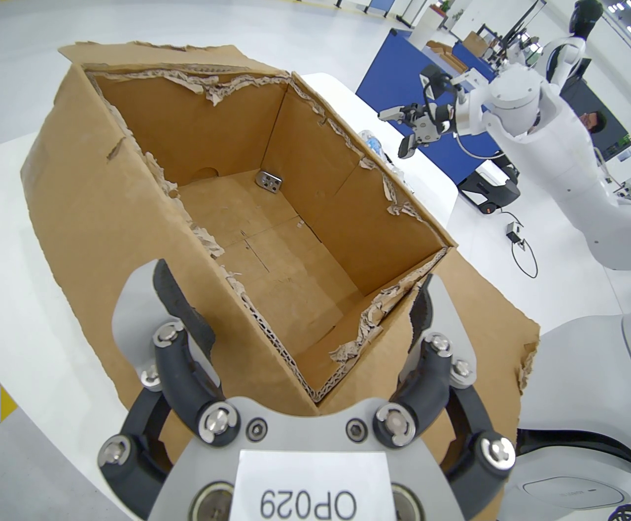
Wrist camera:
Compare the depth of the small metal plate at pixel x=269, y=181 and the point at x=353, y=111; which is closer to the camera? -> The small metal plate at pixel x=269, y=181 is in front.
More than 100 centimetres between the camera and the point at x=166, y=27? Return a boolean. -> True
